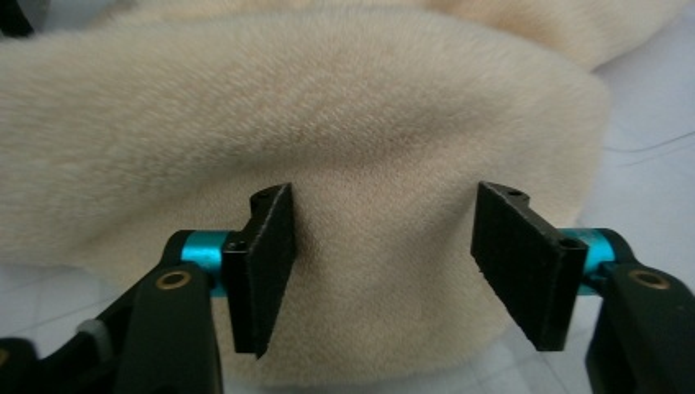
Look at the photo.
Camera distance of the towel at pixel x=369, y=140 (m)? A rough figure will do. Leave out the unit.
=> 0.10
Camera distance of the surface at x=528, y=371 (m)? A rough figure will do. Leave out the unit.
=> 0.11
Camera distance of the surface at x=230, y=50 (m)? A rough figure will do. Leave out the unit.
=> 0.09
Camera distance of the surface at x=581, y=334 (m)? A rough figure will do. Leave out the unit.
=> 0.12
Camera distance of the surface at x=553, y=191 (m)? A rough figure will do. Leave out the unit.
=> 0.13
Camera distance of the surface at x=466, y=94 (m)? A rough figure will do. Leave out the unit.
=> 0.10
